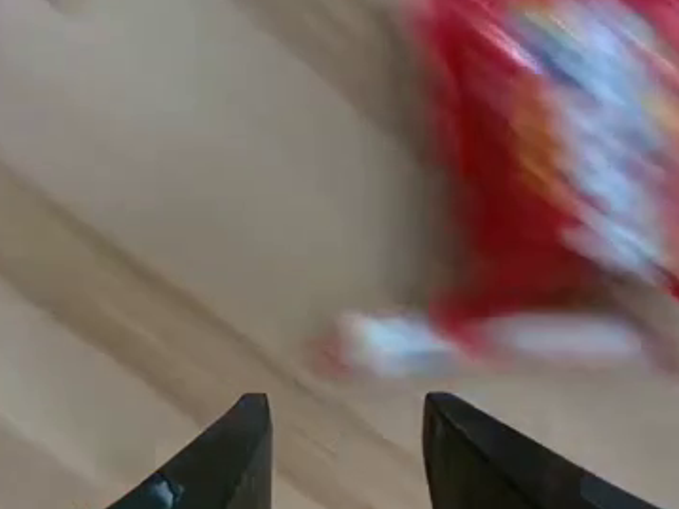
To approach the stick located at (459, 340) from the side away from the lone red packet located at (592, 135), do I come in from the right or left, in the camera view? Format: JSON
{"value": "left"}
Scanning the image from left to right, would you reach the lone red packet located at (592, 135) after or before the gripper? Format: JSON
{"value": "after"}
